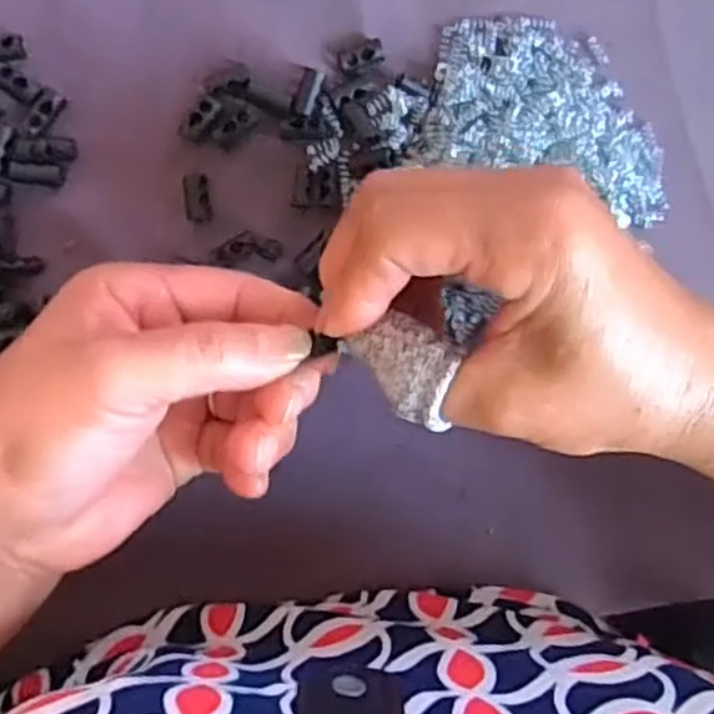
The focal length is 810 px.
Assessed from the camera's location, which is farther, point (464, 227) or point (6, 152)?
point (6, 152)

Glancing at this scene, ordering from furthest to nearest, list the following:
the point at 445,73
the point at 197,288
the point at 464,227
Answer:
the point at 445,73 → the point at 197,288 → the point at 464,227

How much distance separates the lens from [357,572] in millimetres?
332

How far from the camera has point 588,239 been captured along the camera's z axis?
199 millimetres

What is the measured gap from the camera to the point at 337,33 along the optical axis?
314 millimetres

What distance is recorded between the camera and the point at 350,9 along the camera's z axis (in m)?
0.313

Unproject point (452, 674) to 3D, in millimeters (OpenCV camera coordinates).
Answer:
(29, 95, 251)

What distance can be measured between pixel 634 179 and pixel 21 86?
241 mm

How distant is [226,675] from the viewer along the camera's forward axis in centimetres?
25.4

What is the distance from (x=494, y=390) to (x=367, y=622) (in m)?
0.111

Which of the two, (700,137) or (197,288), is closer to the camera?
(197,288)

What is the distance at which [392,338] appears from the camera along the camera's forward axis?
23.0 centimetres

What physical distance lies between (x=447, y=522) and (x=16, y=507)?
16.8 cm

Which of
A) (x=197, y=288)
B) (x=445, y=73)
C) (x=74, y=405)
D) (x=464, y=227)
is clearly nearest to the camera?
(x=464, y=227)

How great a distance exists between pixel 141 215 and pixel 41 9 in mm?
87

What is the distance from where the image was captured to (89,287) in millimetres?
252

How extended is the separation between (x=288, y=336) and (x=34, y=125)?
0.475ft

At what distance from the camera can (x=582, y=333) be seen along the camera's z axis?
204 millimetres

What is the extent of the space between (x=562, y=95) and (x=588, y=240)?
13.4 cm

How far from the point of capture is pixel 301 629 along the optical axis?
0.289 m

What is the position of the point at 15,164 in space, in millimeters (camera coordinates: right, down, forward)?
(-129, -74, 312)

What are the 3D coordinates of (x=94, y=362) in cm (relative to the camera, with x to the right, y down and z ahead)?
(-7.1, 0.1, 22.6)

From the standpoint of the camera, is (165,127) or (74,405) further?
(165,127)
